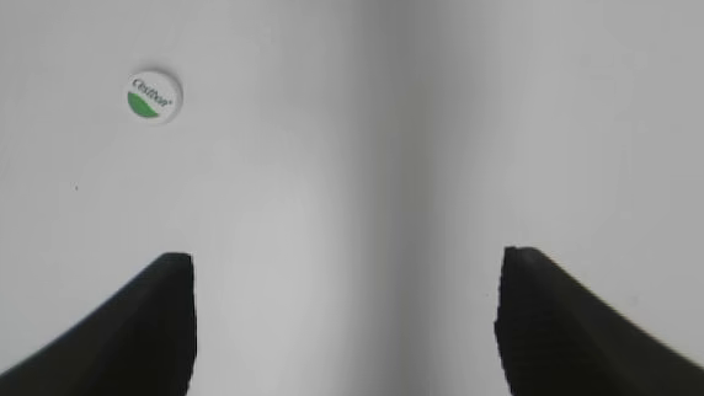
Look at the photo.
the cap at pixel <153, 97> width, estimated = 3.0 cm.
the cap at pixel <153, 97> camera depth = 34.9 cm.
